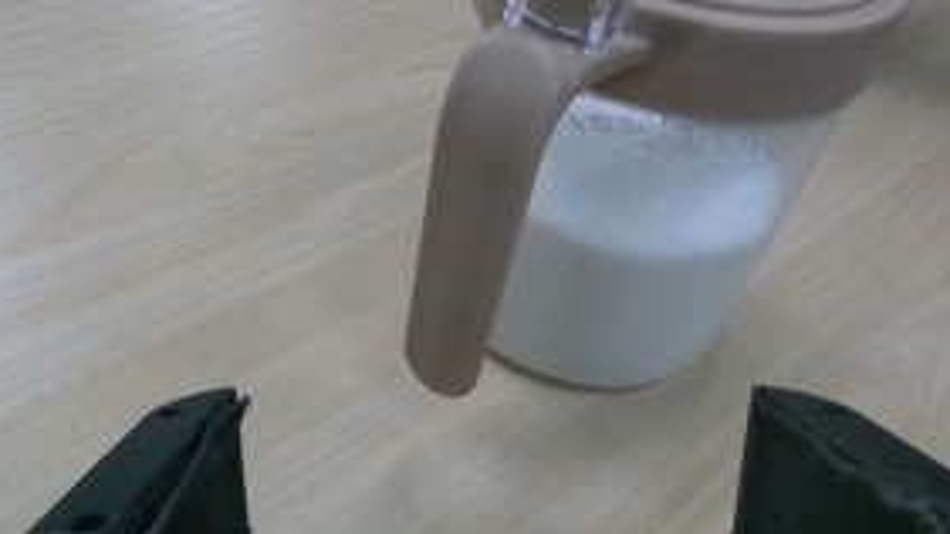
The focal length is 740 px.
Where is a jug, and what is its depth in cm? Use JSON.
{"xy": [647, 96], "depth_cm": 12.3}
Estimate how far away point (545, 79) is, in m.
0.107
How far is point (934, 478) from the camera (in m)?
0.073
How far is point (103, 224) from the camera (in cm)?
20.7
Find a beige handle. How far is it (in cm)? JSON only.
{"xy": [522, 72], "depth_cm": 10.7}
